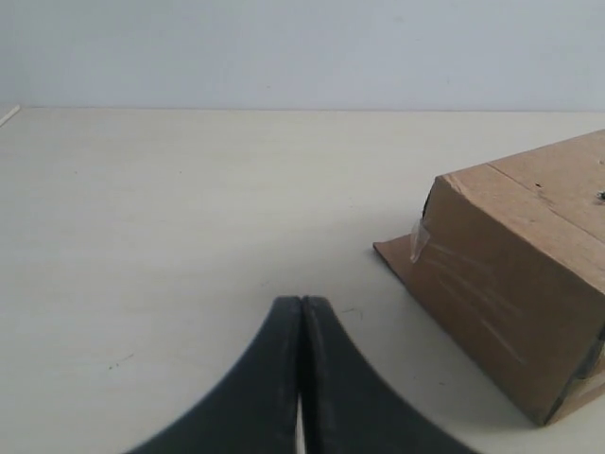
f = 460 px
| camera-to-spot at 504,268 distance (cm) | 27 |
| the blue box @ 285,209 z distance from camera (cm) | blue box not visible |
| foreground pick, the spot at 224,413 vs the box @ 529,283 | spot at 224,413 |
